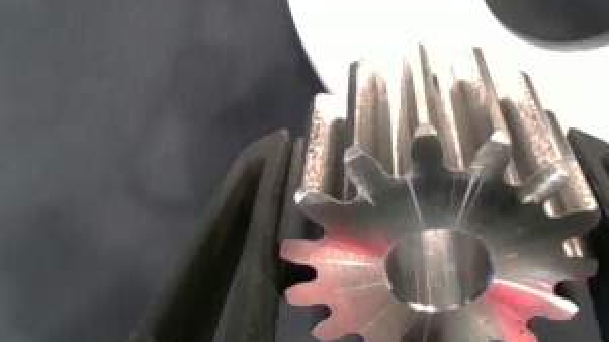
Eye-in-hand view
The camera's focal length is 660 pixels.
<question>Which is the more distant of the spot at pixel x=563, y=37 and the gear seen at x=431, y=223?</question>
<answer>The spot at pixel x=563, y=37, it's more distant.</answer>
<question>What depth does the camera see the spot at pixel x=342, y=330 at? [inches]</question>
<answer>Somewhere near 4.2 in.</answer>
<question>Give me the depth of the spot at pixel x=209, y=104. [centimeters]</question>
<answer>Its depth is about 18.2 cm.</answer>
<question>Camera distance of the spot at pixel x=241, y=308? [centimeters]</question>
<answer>Roughly 8.2 cm from the viewpoint.</answer>
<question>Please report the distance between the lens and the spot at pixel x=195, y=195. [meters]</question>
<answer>I'd say 0.197 m.</answer>
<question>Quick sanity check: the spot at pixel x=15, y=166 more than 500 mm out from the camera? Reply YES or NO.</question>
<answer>NO</answer>
